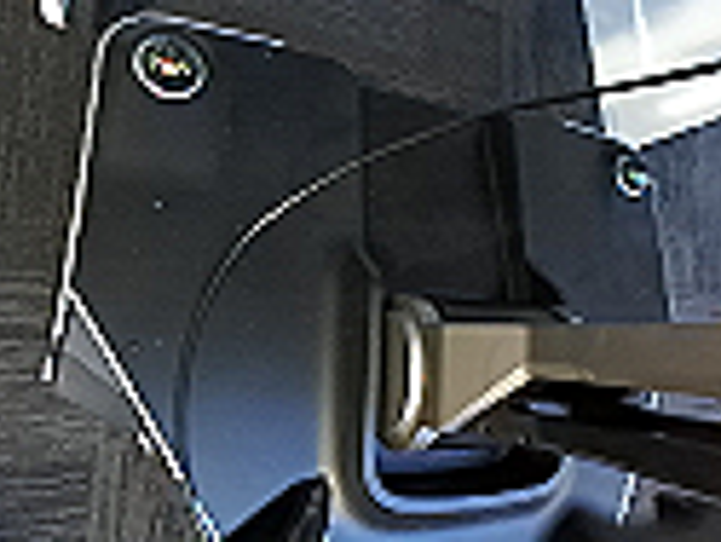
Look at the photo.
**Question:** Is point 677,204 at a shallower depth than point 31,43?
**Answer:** no

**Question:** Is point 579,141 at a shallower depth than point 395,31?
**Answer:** yes

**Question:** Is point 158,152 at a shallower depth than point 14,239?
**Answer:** yes

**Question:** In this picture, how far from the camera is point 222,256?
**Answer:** 42.5 cm

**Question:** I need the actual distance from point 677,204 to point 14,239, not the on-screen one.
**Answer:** 117.3 cm

